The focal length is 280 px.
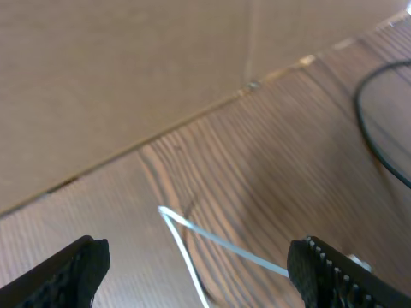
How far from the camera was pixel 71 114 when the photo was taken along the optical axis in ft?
0.66

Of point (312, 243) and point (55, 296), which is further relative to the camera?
point (312, 243)

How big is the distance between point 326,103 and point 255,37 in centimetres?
10.8

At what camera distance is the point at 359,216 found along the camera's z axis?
0.24 m

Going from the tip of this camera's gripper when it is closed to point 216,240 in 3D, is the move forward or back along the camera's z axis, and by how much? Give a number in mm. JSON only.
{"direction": "forward", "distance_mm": 140}

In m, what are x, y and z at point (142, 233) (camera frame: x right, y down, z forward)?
(-0.055, 0.070, 0.240)

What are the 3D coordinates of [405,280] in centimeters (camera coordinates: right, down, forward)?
(15.5, 9.8, 21.6)

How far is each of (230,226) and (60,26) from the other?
0.620 feet

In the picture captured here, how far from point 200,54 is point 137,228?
0.16 meters

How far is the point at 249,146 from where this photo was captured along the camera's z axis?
0.27 m

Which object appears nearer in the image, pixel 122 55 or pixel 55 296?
pixel 55 296

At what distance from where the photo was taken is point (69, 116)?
0.669 ft

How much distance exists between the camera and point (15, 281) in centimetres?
6.2

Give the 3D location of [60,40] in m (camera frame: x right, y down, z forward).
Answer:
(-0.081, -0.063, 0.153)

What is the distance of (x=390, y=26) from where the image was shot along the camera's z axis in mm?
326

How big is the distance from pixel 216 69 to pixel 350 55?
169 millimetres

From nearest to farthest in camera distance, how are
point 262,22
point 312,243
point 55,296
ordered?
1. point 55,296
2. point 312,243
3. point 262,22

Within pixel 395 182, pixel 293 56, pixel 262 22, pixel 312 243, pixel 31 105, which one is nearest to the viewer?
pixel 312 243

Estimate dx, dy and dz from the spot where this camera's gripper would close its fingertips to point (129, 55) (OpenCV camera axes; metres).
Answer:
(-0.049, -0.099, 0.090)

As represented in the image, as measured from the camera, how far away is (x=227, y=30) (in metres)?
0.21

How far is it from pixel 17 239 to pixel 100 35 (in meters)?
0.20

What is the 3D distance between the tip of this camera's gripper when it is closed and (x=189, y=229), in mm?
148

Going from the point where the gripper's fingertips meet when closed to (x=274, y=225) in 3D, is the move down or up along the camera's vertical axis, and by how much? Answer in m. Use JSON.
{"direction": "down", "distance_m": 0.027}

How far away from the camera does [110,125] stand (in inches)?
9.18

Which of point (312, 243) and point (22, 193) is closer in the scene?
point (312, 243)

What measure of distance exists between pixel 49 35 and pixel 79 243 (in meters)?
0.12

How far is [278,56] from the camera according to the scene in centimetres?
27.6
